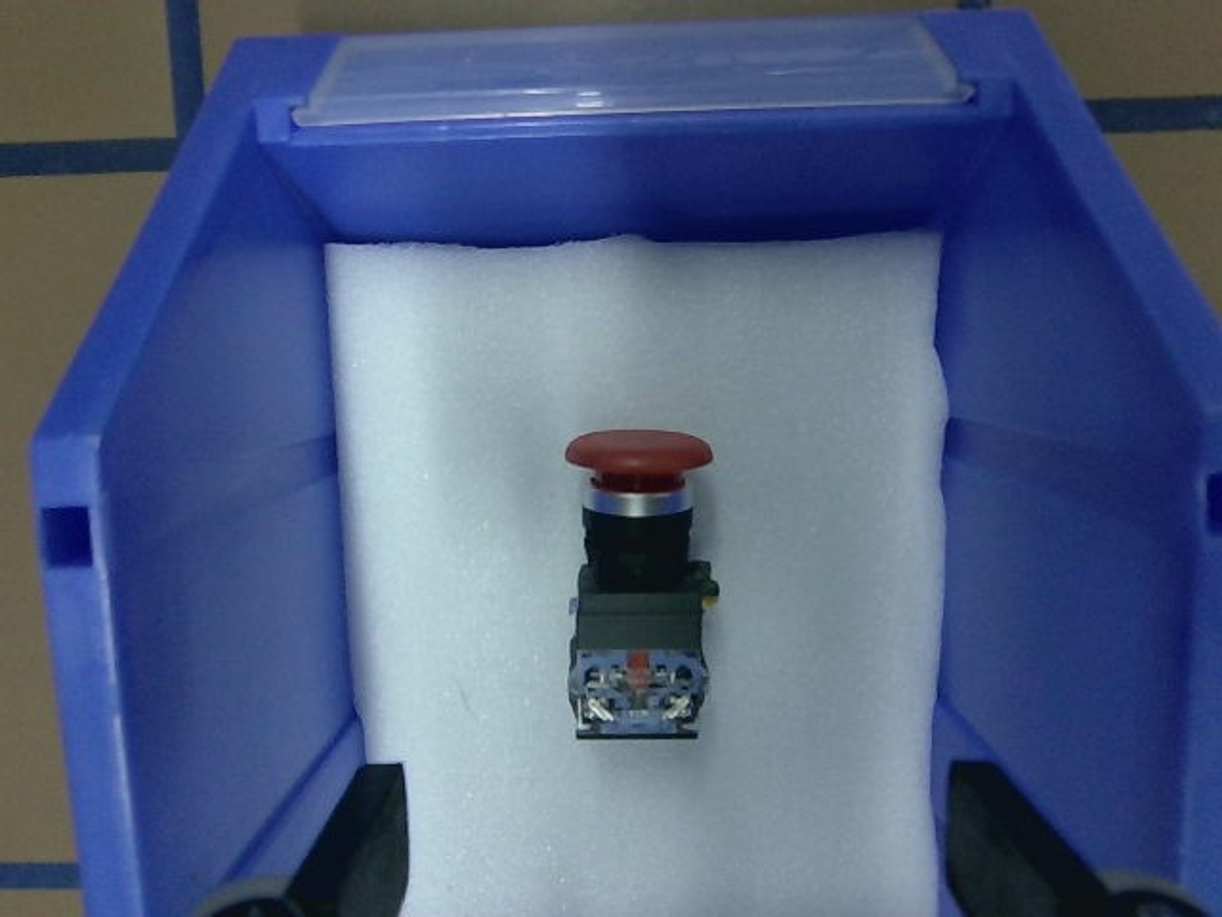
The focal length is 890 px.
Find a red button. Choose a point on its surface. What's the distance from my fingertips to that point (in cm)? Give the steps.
Where the fingertips would meet: at (684, 779), depth ≈ 16.0 cm
Red button: at (631, 459), depth ≈ 21.9 cm
Ahead = object depth − fingertip depth = 21.9 − 16.0 = 5.9 cm
Right of the fingertips ≈ -0.9 cm
Down from the fingertips ≈ -5.8 cm
Total distance = √(ahead² + right² + down²) = √(5.9² + (-0.9)² + (-5.8)²) = 8.3 cm
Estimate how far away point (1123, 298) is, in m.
0.163
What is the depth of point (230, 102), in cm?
20.6
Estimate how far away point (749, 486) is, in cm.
25.2
